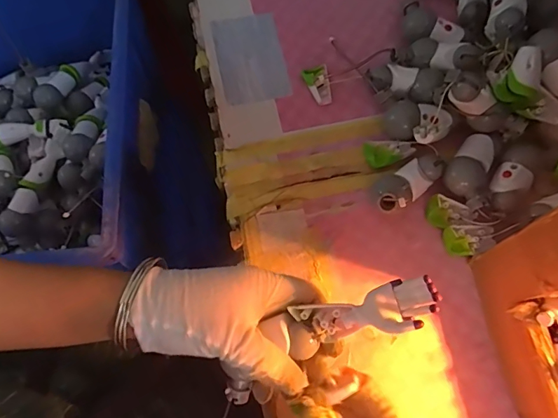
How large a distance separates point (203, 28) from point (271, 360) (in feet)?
1.199

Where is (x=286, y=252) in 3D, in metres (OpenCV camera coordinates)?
(0.007, 0.039, 0.403)

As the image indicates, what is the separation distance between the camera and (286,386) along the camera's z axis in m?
0.276

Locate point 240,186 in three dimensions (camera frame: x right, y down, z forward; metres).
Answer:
(-0.037, -0.021, 0.430)

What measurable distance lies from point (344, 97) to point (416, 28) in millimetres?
104

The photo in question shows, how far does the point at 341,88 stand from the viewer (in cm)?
45.6

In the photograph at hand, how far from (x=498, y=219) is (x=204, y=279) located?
0.874 feet

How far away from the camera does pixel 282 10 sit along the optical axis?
50.4 cm

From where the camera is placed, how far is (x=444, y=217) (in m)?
0.402

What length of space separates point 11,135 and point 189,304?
0.463m

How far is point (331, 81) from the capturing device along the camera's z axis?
455mm

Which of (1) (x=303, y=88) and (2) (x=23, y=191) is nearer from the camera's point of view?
(1) (x=303, y=88)

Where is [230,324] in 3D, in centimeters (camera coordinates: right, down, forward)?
(-2.9, 7.0, 27.1)

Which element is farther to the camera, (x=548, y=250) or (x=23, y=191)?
(x=23, y=191)

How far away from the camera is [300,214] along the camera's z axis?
416mm

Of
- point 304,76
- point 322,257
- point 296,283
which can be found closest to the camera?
point 296,283

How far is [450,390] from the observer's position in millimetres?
363

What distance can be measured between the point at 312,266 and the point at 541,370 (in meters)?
0.188

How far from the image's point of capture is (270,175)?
1.409 feet

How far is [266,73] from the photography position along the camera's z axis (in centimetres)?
46.9

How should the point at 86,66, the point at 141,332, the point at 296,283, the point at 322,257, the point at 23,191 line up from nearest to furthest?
the point at 141,332
the point at 296,283
the point at 322,257
the point at 23,191
the point at 86,66

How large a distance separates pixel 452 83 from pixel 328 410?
10.97 inches

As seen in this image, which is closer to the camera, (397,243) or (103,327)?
(103,327)
